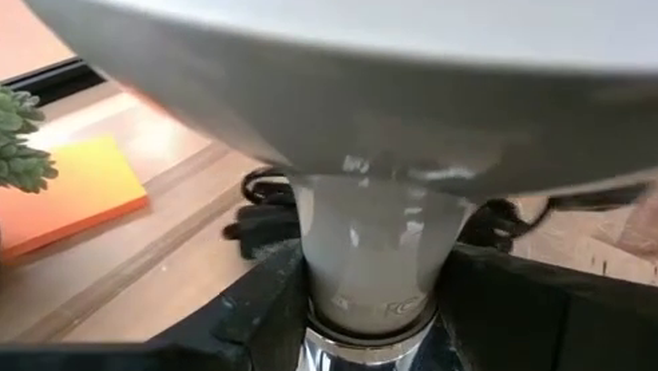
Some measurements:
From where this photo was taken, how far away is the surface at x=345, y=324 (inches)? A rough figure will do.
About 4 in
Between the surface at x=242, y=259 and the surface at x=229, y=168, what's closest to the camera?
The surface at x=242, y=259
Give me the depth of the surface at x=503, y=300. [inches] A rough figure will do.
About 3 in
I wonder if the surface at x=43, y=289 is further away from the camera than the surface at x=373, y=308.
Yes
Has the surface at x=345, y=210 got more than 4 in of space between it and the camera?
No
